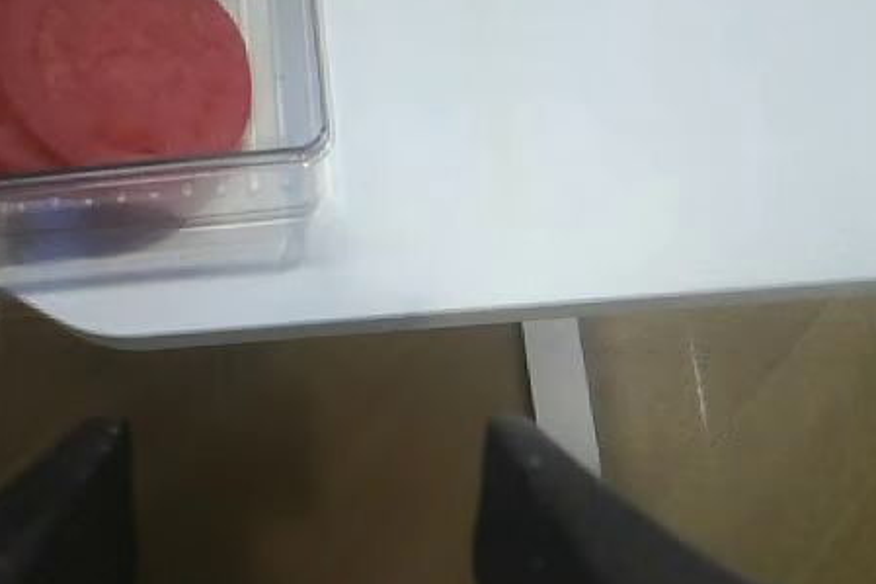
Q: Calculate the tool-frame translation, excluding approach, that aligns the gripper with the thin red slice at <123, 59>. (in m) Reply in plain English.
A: The alignment correction needed for the thin red slice at <123, 59> in the end effector's frame is 0.055 m to the left and 0.027 m up.
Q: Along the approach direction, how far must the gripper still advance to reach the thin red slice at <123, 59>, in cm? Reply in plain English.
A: Ignoring sideways offset, the thin red slice at <123, 59> is ahead of the fingertips along the gripper's axis by 19.2 cm.
